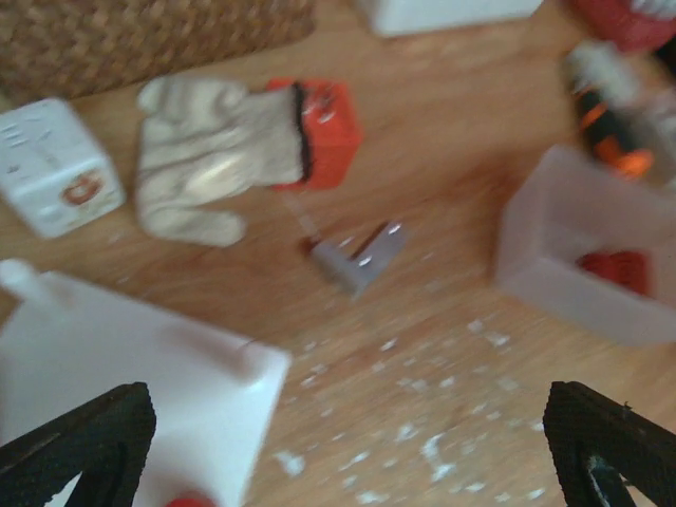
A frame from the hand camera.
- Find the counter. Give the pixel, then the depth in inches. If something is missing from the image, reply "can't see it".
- 444,349, 11.9 in
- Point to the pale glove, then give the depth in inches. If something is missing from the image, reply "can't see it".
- 211,158, 10.6 in
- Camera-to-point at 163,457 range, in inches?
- roughly 8.8 in
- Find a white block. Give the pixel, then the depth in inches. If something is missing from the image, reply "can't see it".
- 127,370, 9.3 in
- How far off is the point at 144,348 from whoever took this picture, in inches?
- roughly 9.6 in
